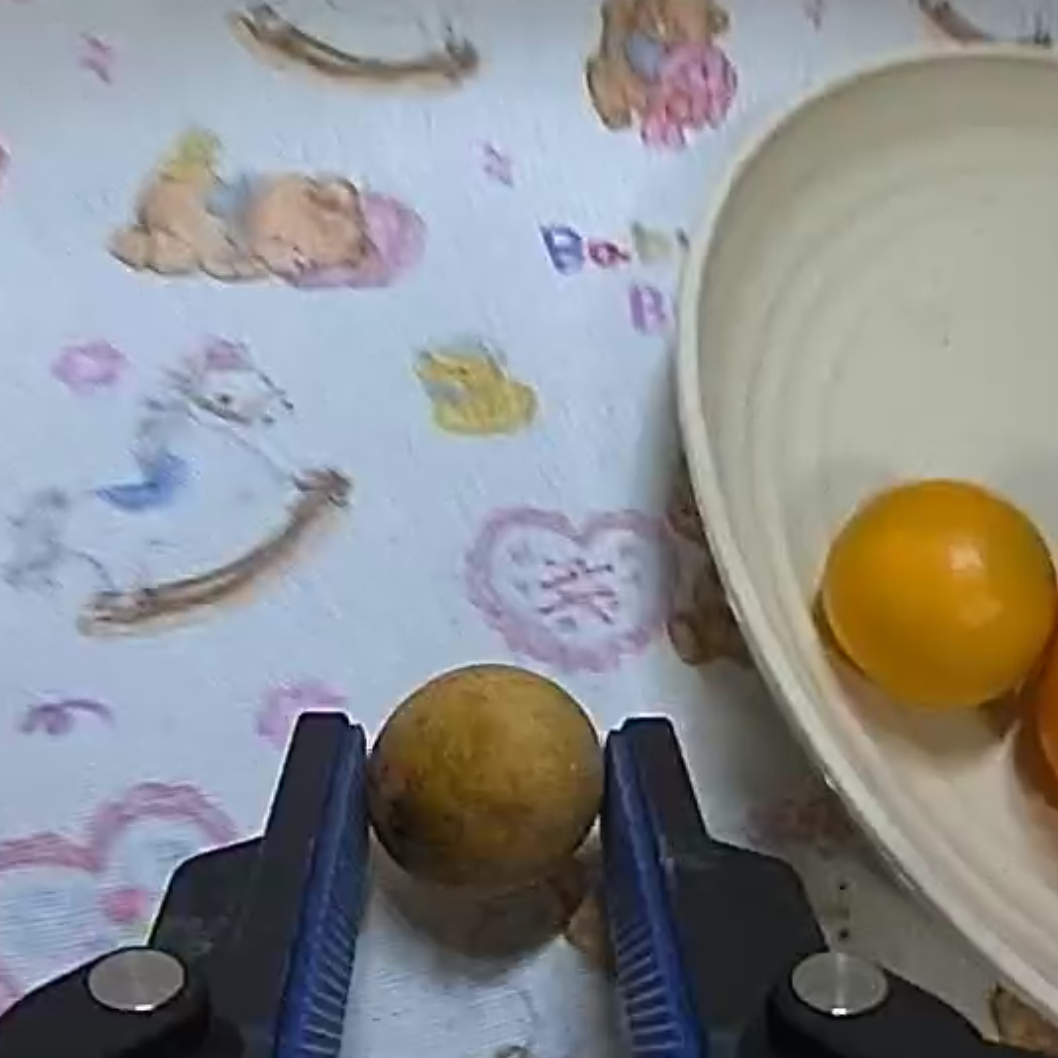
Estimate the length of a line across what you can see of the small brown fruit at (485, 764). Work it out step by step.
Physical size ≈ 2.4 cm
Edge pixels: (485, 664), (485, 898)
Size in pixels = 898 - 664 = 234 px
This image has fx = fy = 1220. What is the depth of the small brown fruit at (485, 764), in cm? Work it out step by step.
Distance = focal length × physical size / size in pixels = 1220 × 2.4 / 234 = 12.5 cm
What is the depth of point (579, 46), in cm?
21.0
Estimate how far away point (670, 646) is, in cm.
15.8
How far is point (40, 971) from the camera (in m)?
0.123
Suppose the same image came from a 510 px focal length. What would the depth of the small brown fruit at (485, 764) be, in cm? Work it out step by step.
Distance = focal length × physical size / size in pixels = 510 × 2.4 / 234 = 5.2 cm
